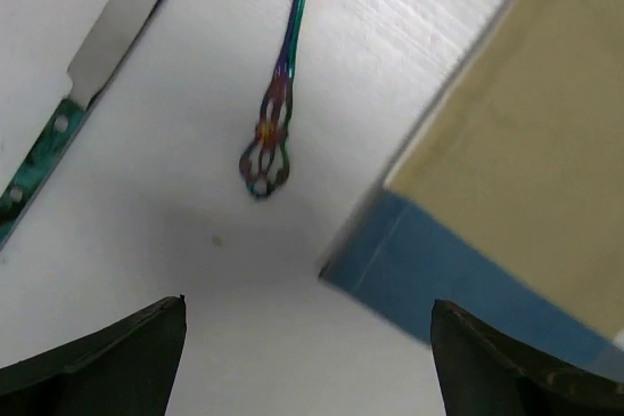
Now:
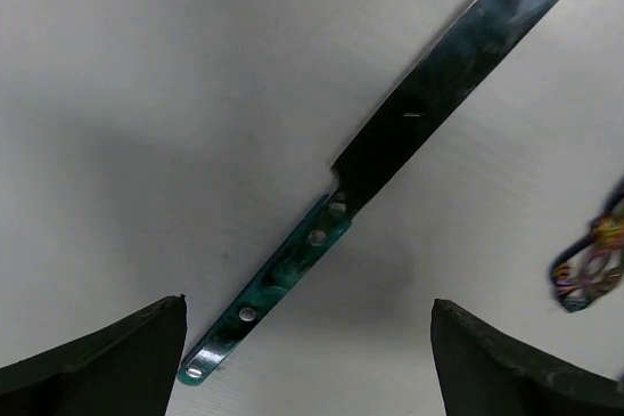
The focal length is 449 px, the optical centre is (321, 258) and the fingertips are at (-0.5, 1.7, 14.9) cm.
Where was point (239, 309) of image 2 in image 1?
[9, 191]
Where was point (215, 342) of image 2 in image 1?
out of view
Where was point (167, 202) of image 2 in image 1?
out of view
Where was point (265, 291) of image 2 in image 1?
[28, 173]
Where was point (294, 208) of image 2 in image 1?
[46, 104]
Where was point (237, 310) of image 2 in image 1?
[8, 193]
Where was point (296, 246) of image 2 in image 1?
[47, 132]
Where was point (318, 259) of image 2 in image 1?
[67, 145]
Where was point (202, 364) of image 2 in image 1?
out of view
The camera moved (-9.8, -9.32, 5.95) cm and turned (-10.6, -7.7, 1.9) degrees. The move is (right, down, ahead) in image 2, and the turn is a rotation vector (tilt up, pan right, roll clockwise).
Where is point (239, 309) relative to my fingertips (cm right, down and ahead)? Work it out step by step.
In image 1: (9, 191)
Lens distortion: small
Without the rotation = (9, 191) rotated by (10.6, 7.7, -1.9) degrees = (78, 121)
Disparity in y = 121 - 309 = -188 px
Pixels from centre = 121 - 258 = -137 px
Depth = (focal length * move down - pixels from centre * move ahead) / disparity = (449 * (-9.32) - (-137) * 5.95) / (-188) = (-4184.68 - (-815.15)) / (-188) = -3369.53 / (-188) = 17.9 cm
Right of the camera = (x - centre x) * depth / focal length = (239 - 321) * 17.9 / 449 = -3.3 cm
Down from the camera = (y - centre y) * depth / focal length = (309 - 258) * 17.9 / 449 = 2.0 cm
From the fingertips = (right, down, depth) - fingertips = (-3.3, 2.0, 17.9) - (-0.5, 1.7, 14.9) = (-2.8, 0.3, 3.0) cm
Is that point where the fingertips would close? no
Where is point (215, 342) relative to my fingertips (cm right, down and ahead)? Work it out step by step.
In image 1: out of view, so can't triangulate
Depth: about 19.0 cm
Right of the camera = (x - centre x) * depth / focal length = (215 - 321) * 19.0 / 449 = -4.5 cm
Down from the camera = (y - centre y) * depth / focal length = (342 - 258) * 19.0 / 449 = 3.6 cm
From the fingertips = (right, down, depth) - fingertips = (-4.5, 3.6, 19.0) - (-0.5, 1.7, 14.9) = (-4.0, 1.9, 4.1) cm
Is that point where the fingertips would close? no
